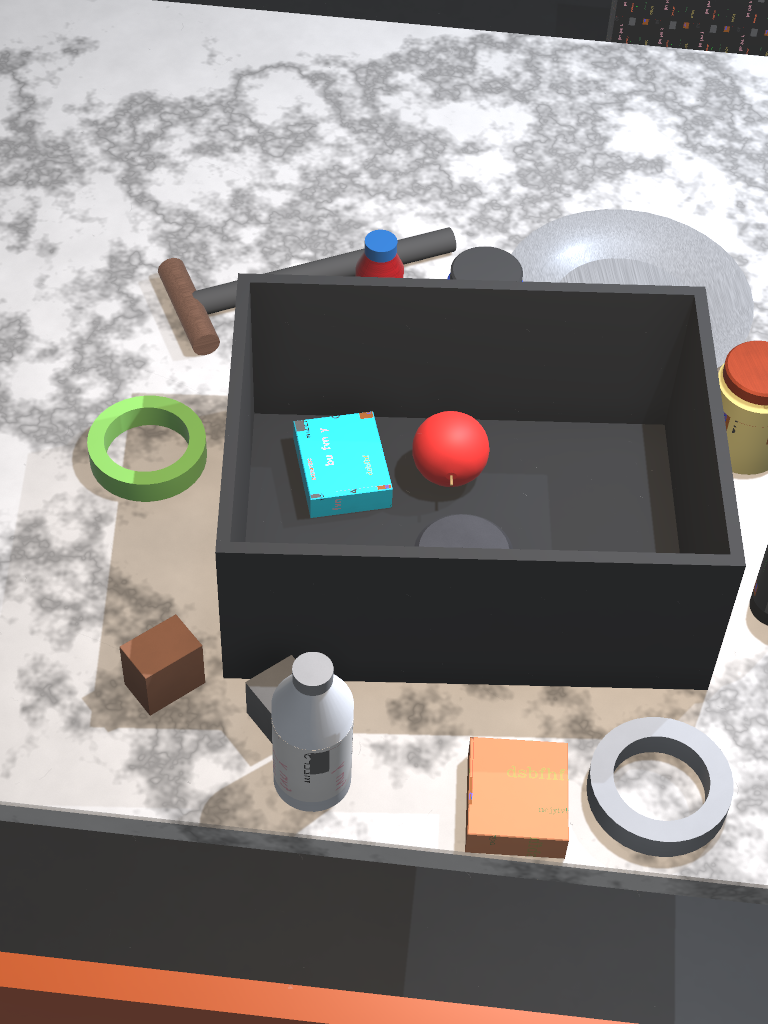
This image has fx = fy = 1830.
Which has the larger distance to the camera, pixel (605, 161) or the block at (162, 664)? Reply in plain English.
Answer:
When pixel (605, 161) and the block at (162, 664) are compared by camera distance, the farther is pixel (605, 161).
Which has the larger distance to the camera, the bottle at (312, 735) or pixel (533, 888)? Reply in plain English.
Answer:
When the bottle at (312, 735) and pixel (533, 888) are compared by camera distance, the farther is pixel (533, 888).
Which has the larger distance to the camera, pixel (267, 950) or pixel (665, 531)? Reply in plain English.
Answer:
When pixel (267, 950) and pixel (665, 531) are compared by camera distance, the farther is pixel (267, 950).
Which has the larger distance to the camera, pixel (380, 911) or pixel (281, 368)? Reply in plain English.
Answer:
When pixel (380, 911) and pixel (281, 368) are compared by camera distance, the farther is pixel (380, 911).
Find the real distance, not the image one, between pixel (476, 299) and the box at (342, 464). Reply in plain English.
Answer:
A straight line from pixel (476, 299) to the box at (342, 464) would be 19 centimetres long.
